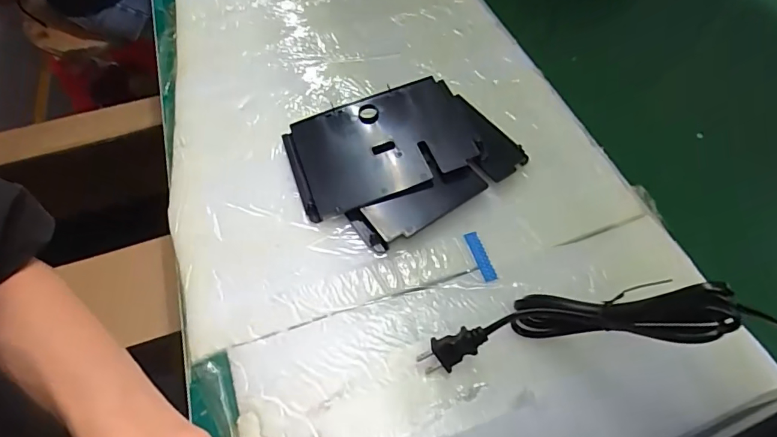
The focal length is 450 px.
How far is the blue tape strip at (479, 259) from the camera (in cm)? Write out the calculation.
Opposite edges: (469, 232), (492, 281)
Real size: about 4.7 cm
Size in pixels = sqrt((492 - 469)^2 + (281 - 232)^2) = 54 px
Depth = focal length * real size / size in pixels = 450 * 4.7 / 54 = 39.2 cm
